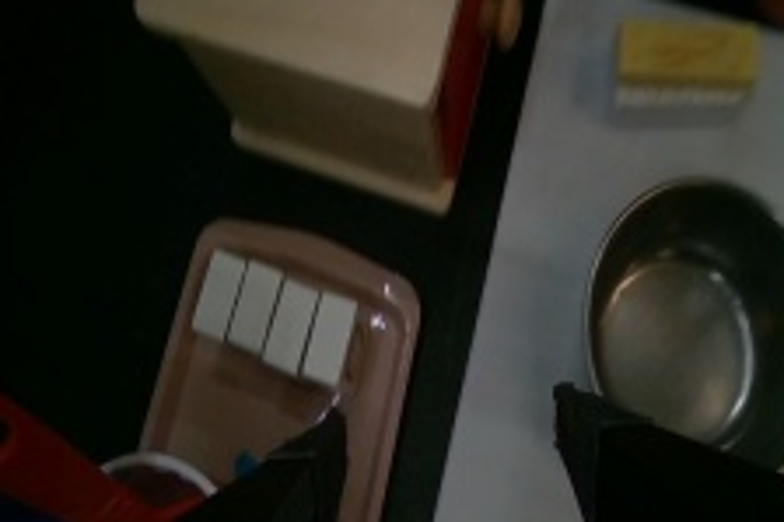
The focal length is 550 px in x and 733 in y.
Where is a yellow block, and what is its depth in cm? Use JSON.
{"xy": [652, 54], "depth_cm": 30.2}
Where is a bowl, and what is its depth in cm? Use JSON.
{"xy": [708, 320], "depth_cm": 30.6}
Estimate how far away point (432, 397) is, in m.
0.327
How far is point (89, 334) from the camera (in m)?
0.360
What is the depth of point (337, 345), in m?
0.302
